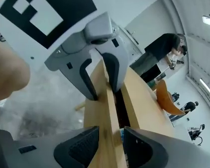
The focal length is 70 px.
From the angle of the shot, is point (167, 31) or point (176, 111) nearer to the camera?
point (176, 111)

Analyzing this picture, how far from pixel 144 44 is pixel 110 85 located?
2830 millimetres

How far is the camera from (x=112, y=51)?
3.92 inches

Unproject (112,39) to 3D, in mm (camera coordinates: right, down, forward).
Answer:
(9, -60, 92)

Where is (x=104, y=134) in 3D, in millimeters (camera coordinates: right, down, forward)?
(-2, 81, 108)

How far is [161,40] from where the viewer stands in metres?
1.04

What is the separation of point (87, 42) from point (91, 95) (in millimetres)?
89

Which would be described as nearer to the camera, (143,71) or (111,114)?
(111,114)

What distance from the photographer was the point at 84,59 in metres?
0.10

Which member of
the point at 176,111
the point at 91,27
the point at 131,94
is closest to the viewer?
the point at 91,27

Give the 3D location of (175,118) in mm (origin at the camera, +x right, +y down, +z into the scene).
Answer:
(3242, 1562, 2398)

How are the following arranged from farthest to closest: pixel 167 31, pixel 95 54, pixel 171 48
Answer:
pixel 167 31 → pixel 95 54 → pixel 171 48

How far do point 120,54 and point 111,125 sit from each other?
0.349 feet

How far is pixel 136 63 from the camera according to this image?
4.541 feet

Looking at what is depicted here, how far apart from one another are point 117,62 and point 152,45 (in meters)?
1.51

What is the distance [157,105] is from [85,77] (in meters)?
0.33

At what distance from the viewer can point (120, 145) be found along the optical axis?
0.293ft

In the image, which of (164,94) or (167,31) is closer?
(164,94)

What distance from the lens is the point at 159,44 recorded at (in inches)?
41.26

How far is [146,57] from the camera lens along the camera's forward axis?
1.24 m

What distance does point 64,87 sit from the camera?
56.6 centimetres

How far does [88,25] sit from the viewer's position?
0.237ft

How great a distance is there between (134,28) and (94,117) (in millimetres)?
2640
